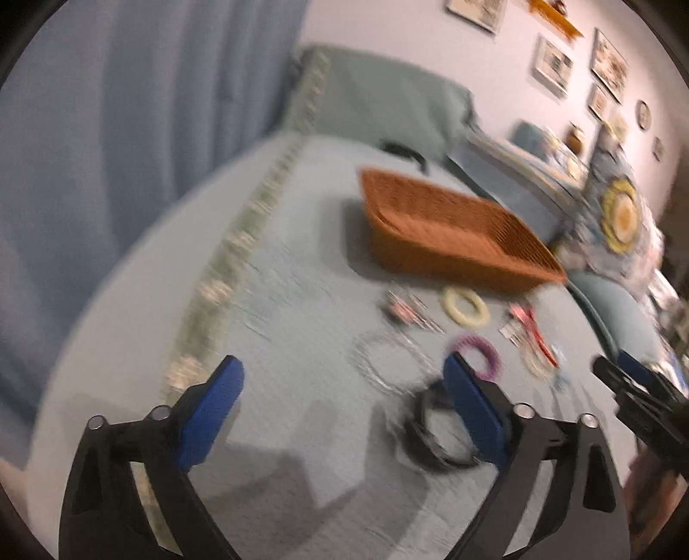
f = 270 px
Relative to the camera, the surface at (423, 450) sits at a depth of 5.8 in.
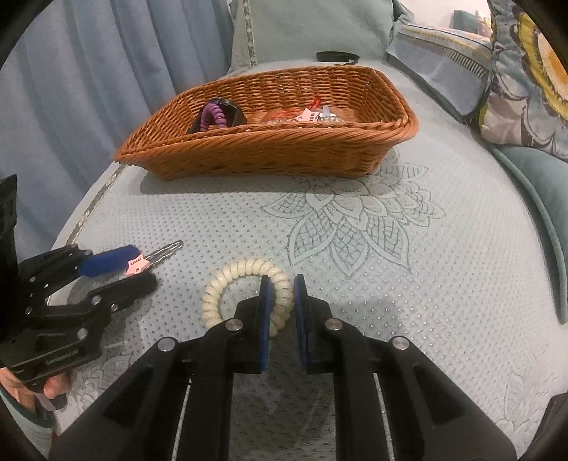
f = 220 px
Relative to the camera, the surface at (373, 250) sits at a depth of 5.4 in.
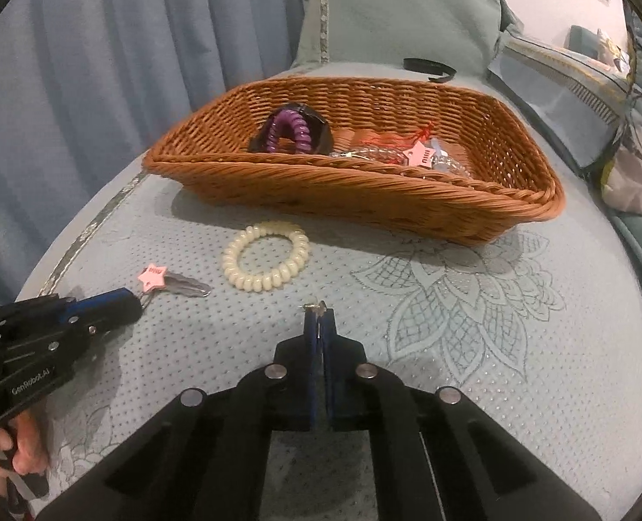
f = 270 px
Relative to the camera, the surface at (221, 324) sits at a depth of 5.6 in.
